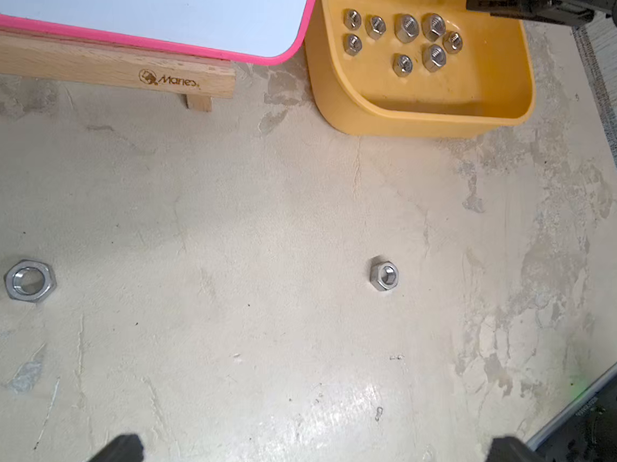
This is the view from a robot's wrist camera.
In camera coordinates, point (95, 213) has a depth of 26 centimetres.
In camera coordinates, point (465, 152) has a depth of 41 centimetres.
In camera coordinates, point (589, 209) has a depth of 49 centimetres.
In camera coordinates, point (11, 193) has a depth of 24 centimetres.
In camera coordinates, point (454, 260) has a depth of 38 centimetres.
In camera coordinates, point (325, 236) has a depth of 32 centimetres.
